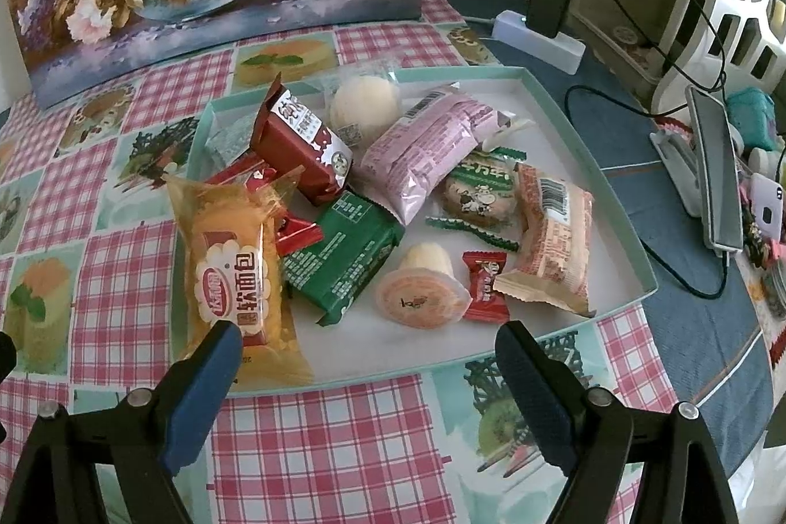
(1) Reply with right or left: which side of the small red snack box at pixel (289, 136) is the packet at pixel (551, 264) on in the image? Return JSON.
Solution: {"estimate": "right"}
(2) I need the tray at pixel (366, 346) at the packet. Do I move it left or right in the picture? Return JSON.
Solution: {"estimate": "right"}
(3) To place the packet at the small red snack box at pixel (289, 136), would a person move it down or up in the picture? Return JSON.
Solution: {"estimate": "up"}
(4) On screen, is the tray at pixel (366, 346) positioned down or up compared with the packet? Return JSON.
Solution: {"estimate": "down"}
